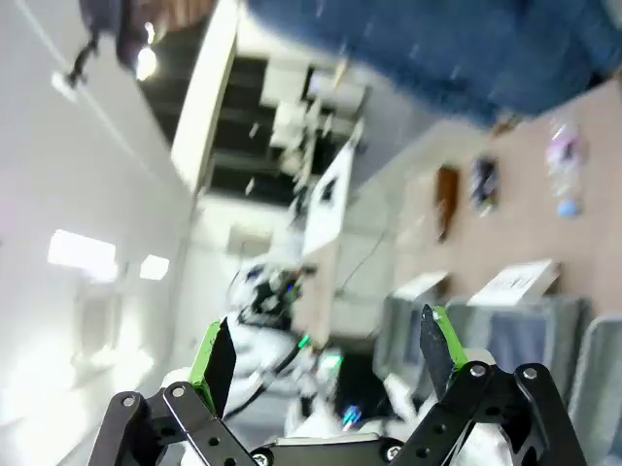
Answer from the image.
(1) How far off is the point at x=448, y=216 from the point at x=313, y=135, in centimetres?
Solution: Best guess: 323.4 cm.
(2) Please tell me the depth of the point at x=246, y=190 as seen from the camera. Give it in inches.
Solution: 176.4 in, roughly.
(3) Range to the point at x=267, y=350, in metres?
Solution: Somewhere near 0.891 m.
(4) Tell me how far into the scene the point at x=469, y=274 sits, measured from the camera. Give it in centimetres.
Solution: Maybe 71.0 cm.
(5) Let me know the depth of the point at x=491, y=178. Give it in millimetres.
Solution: It's 664 mm away.
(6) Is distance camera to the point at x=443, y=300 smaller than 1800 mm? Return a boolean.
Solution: true
